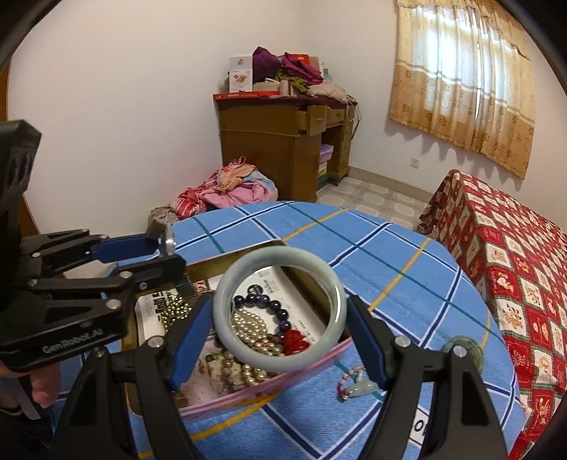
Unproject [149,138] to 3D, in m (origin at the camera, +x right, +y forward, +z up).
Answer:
(-0.657, 0.892, 0.531)

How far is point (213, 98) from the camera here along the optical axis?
110.1 cm

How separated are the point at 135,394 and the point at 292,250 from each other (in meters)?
0.174

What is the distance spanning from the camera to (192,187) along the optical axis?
128.5cm

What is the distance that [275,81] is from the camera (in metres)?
1.075

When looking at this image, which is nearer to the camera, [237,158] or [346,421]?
[346,421]

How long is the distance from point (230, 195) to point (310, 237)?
2.966ft

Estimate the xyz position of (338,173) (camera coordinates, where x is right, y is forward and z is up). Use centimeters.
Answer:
(56.1, 186.9, 62.5)

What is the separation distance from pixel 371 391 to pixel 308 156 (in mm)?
1248

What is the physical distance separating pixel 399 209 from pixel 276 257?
1.860 metres

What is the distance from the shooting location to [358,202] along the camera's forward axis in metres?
1.691

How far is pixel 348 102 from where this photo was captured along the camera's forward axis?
1.464m

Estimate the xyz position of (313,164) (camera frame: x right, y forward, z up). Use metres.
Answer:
(0.229, 1.306, 0.487)

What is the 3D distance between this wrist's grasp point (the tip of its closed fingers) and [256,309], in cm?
11.3

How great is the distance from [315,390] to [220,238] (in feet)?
0.795

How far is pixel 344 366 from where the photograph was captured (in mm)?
177

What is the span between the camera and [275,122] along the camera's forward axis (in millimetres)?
1042

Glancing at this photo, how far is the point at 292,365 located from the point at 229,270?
6.4cm

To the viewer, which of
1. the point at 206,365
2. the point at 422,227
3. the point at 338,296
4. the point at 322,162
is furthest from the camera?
the point at 322,162

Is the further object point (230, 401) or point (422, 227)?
point (422, 227)

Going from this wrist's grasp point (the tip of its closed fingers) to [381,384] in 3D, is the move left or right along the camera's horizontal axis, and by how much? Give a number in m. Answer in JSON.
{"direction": "right", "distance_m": 0.037}

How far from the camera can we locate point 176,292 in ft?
0.766

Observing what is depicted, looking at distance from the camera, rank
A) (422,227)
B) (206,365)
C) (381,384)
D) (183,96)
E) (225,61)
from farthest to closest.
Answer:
(422,227)
(225,61)
(183,96)
(206,365)
(381,384)

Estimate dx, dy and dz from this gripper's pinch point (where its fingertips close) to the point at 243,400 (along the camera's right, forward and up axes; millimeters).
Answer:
(-26, 3, -85)

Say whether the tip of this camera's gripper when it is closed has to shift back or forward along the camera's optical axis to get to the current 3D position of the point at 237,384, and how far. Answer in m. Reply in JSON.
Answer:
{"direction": "forward", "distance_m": 0.029}

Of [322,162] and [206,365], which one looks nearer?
[206,365]

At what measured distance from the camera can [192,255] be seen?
0.289 metres
